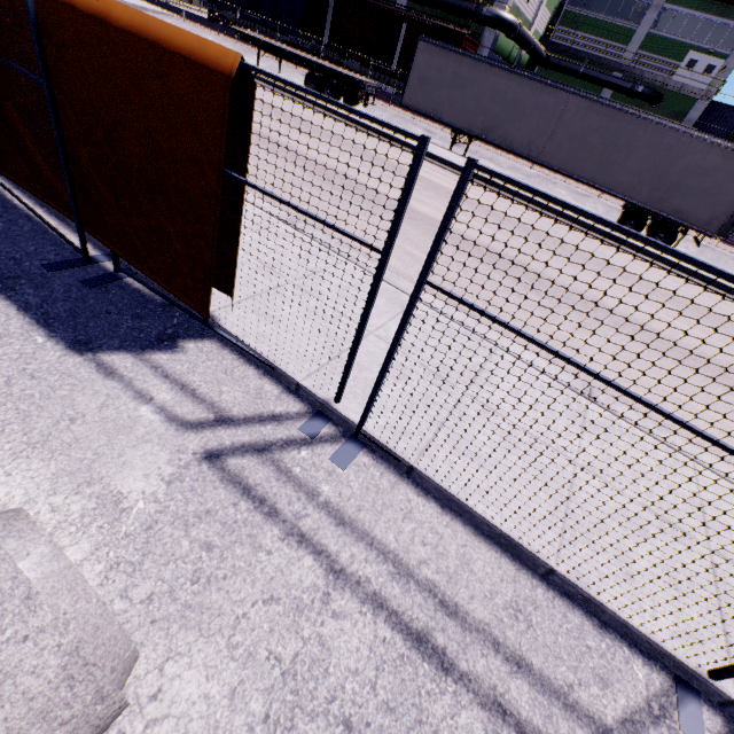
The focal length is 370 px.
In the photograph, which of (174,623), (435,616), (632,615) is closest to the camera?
(174,623)

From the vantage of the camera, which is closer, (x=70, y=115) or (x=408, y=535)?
(x=408, y=535)

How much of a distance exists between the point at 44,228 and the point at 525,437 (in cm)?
583

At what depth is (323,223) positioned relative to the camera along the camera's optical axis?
2490mm

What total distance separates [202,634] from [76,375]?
7.24ft

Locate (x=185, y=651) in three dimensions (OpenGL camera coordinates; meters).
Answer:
(-0.94, -1.48, -1.91)

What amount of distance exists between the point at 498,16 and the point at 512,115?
16668 millimetres

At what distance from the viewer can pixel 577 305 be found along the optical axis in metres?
7.57

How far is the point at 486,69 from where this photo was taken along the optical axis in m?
16.3

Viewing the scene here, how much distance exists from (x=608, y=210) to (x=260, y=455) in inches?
919

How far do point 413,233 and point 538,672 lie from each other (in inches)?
296

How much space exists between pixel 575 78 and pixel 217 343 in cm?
5071

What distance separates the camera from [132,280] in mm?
4000

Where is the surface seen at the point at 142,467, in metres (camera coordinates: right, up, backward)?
(-1.55, -0.70, -2.54)

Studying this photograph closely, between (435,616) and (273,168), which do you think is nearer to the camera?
(435,616)

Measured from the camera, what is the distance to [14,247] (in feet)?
12.7

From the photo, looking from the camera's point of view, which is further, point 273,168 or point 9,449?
point 273,168

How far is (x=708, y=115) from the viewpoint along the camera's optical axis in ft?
205

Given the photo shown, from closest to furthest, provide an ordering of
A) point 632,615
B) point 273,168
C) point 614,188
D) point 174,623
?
point 174,623
point 632,615
point 273,168
point 614,188

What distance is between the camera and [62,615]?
1266 mm

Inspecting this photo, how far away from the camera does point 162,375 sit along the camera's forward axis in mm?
3170

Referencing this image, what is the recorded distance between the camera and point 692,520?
347 centimetres

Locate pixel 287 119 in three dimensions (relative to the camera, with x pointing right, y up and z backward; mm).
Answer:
(-2885, 8944, -13281)
